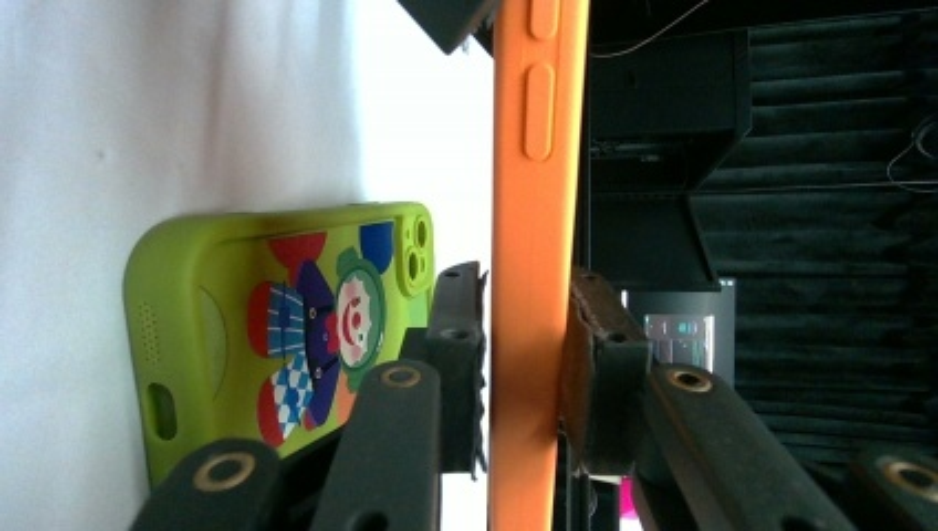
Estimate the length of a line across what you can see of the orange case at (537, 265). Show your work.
Real size ≈ 1.2 cm
Edge pixels: (494, 264), (569, 266)
Size in the image = √((569 − 494)² + (266 − 264)²) = 75 px
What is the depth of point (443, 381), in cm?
7.7
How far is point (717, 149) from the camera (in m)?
1.204
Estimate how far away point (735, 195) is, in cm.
175.3
